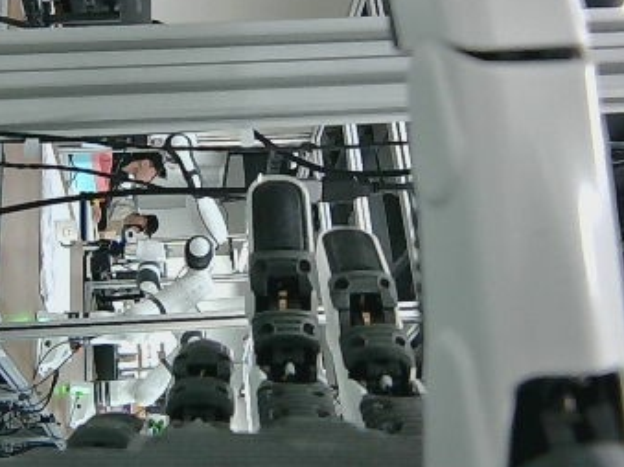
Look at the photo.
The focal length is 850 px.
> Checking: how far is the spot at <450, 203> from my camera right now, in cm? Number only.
19.3
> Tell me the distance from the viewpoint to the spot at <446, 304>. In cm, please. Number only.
19.4
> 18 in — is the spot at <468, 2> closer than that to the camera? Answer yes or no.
yes
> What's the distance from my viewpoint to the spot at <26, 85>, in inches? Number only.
18.9
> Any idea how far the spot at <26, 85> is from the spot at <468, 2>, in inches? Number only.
13.8
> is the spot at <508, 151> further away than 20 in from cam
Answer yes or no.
no
